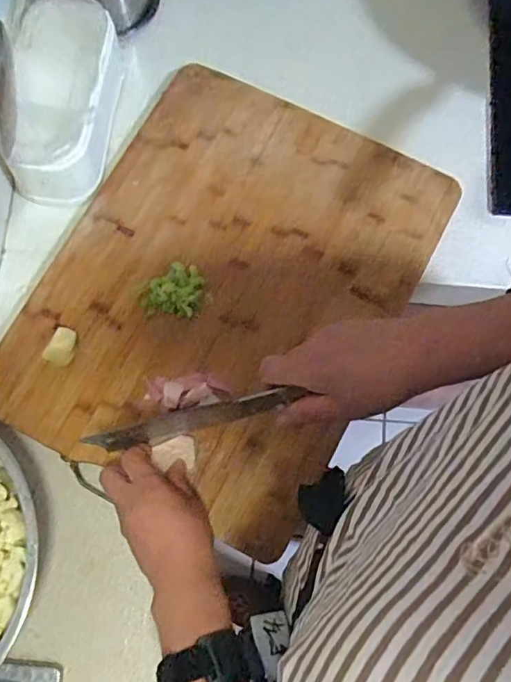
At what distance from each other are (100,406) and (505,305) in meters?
0.359

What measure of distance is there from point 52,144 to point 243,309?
258mm

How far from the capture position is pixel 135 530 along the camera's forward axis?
1.344 feet

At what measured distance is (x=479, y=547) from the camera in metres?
0.200

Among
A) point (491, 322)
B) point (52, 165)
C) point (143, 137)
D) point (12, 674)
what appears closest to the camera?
point (491, 322)

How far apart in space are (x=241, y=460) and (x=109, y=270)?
0.784ft

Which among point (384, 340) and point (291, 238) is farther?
point (291, 238)

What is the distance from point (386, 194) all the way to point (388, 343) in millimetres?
283

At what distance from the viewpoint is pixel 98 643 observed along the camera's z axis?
1.507ft

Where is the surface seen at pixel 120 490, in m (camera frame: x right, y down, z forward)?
(-0.113, 0.126, 0.430)

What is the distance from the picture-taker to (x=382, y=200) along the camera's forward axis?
61.4cm

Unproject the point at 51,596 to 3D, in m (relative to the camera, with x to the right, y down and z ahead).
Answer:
(-0.193, 0.241, 0.467)

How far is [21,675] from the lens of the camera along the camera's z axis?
0.446 m

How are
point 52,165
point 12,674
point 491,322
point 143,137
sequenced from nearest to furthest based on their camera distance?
point 491,322 < point 12,674 < point 52,165 < point 143,137

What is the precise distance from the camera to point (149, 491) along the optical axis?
0.412 metres

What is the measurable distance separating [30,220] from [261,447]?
0.366m

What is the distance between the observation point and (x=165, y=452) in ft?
1.618

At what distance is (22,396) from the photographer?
52.2 centimetres

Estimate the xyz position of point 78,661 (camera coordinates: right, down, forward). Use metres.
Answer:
(-0.164, 0.296, 0.451)

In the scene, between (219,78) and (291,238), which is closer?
(291,238)

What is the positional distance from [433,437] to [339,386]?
0.093 metres

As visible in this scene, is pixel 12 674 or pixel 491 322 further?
pixel 12 674

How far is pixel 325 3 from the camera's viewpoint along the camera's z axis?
752 mm
